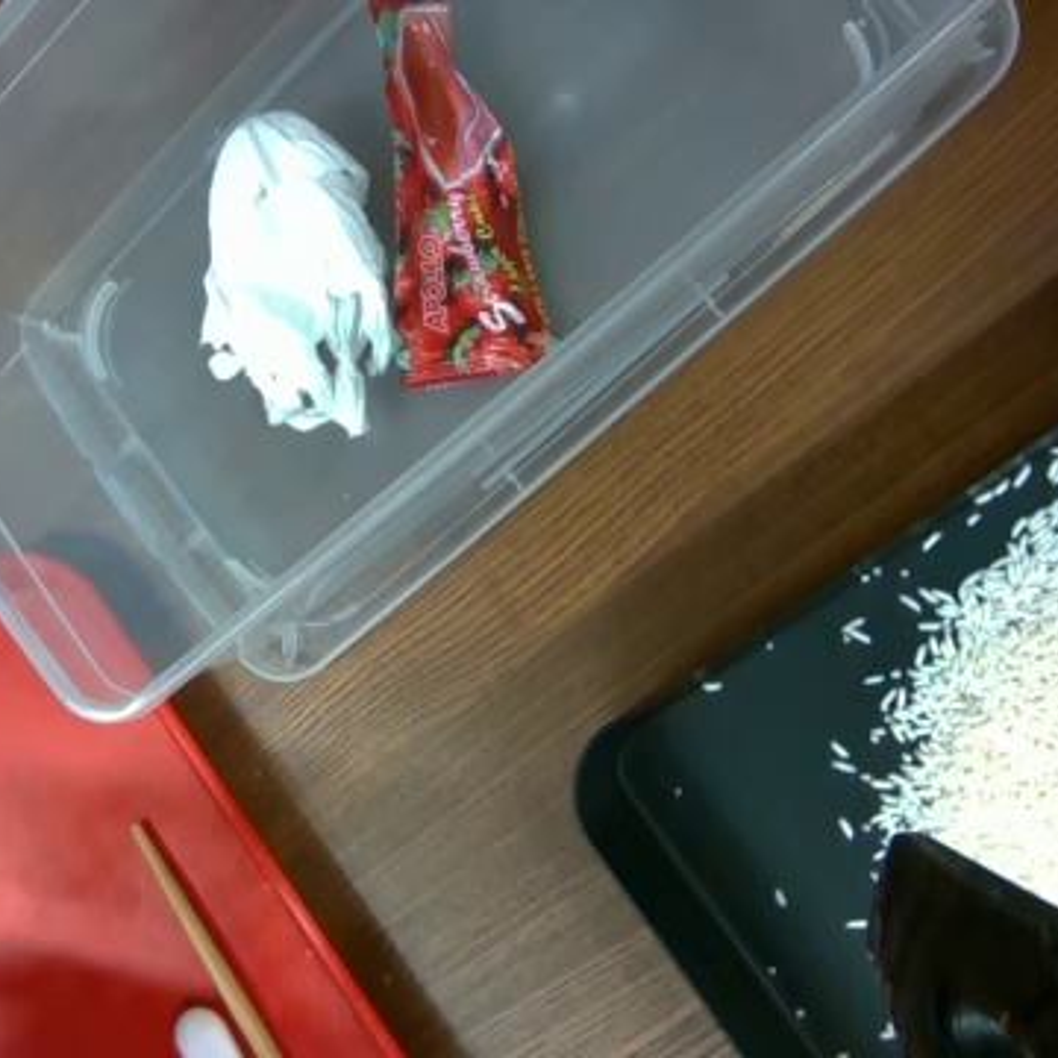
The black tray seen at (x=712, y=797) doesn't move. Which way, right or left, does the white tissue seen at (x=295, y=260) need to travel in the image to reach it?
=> right
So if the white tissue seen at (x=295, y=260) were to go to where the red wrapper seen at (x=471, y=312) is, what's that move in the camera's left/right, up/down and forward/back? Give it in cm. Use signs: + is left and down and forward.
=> -5.8, 1.9, -0.8
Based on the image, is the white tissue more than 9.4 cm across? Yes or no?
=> No.
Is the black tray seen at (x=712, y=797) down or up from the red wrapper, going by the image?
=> down
